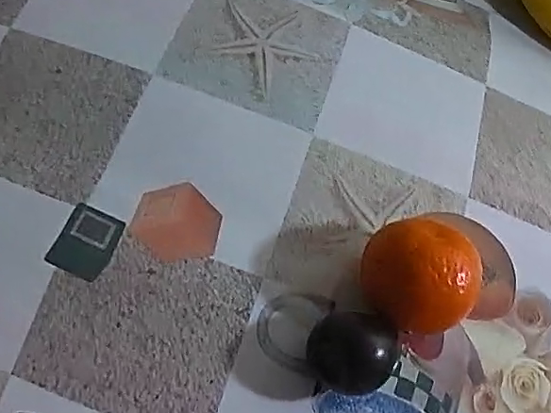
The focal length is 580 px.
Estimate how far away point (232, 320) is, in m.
0.19
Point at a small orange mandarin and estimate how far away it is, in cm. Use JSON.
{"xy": [420, 268], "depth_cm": 17.3}
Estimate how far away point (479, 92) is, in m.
0.24
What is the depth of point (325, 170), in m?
0.22
